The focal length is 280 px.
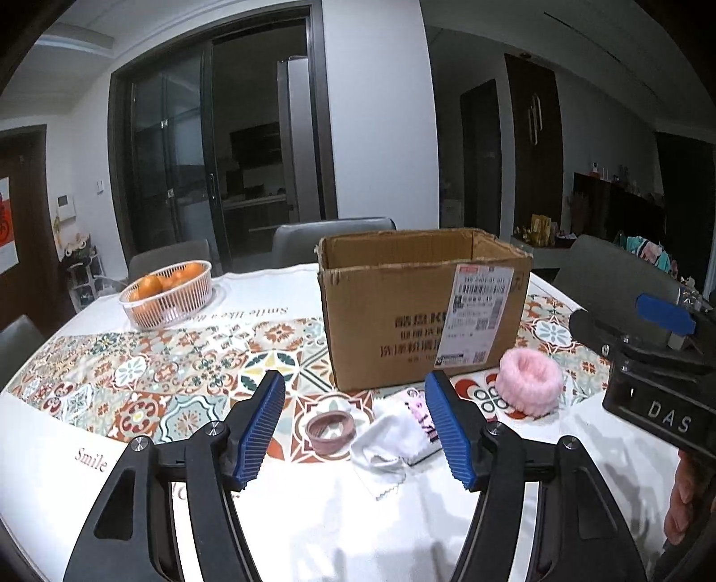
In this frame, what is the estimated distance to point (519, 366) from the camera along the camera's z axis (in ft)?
0.87

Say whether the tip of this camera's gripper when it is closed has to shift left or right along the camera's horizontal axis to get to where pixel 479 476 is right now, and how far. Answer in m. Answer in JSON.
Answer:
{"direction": "right", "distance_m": 0.035}

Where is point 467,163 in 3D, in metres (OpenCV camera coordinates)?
(1.454, -1.827, 3.014)

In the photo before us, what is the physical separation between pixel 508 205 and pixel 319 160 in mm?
1962

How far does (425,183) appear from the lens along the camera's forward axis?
4.572 ft

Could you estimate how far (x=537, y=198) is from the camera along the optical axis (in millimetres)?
2110

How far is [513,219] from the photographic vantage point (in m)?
2.24

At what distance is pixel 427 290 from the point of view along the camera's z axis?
0.26 meters

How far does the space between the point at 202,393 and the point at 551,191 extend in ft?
10.03

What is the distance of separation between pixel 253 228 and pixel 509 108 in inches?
127.17

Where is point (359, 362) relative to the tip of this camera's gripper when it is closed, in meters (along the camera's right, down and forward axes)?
(0.005, 0.026, 0.157)

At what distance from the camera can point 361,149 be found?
129.6 centimetres

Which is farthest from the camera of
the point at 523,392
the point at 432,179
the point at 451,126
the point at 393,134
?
the point at 451,126

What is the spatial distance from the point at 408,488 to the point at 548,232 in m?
2.57

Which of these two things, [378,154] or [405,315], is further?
[378,154]

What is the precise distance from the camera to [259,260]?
316.7 centimetres

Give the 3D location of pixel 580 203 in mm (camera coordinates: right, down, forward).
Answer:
(2230, -1003, 1897)

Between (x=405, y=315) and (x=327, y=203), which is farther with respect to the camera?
(x=327, y=203)

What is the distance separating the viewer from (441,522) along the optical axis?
161 millimetres

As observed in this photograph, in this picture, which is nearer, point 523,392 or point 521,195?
point 523,392

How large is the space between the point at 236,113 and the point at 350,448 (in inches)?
151.86

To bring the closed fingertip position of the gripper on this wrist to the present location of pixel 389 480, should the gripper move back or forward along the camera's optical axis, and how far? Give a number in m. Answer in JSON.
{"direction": "forward", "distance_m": 0.072}

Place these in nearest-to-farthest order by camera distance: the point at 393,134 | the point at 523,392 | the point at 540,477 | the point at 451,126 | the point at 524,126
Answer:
the point at 540,477 → the point at 523,392 → the point at 393,134 → the point at 524,126 → the point at 451,126

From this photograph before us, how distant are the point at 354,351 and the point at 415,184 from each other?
1363 mm

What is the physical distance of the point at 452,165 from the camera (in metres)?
3.22

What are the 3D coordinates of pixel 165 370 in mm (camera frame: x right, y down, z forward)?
(-301, 105, 354)

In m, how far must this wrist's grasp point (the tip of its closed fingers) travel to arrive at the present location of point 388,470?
0.14
